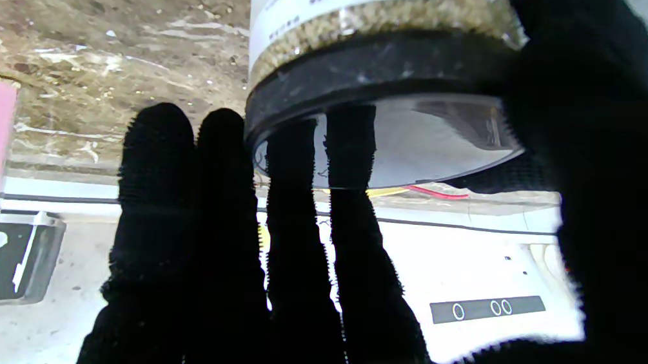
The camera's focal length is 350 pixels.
Q1. Give me the depth of the black-rimmed lid seen at column 379, row 71. Give it in m. Tell me briefly.
A1. About 0.071 metres from the camera.

Q2. Okay, how far behind the spot at column 169, row 145 does the spot at column 81, row 78 sit in m? Tell me briefly.
A2. Approximately 0.121 metres.

Q3. Give me the range from the camera to the spot at column 527, row 216. Give it in m. Tell me briefly.
A3. About 0.881 metres.

Q4. Estimate the distance between the camera and the spot at column 362, row 125. Give it in m. Tell me briefly.
A4. Somewhere near 0.086 metres.

Q5. Give me the direct distance from the black-rimmed lid seen at column 379, row 71 to the spot at column 435, row 212. Give it in m. Answer in a sentence.
A5. I get 0.716 metres.

Q6. What's the spatial distance between the spot at column 169, row 145 and the spot at column 81, row 78 in m? Tell me briefly.
A6. Best guess: 0.174 metres.

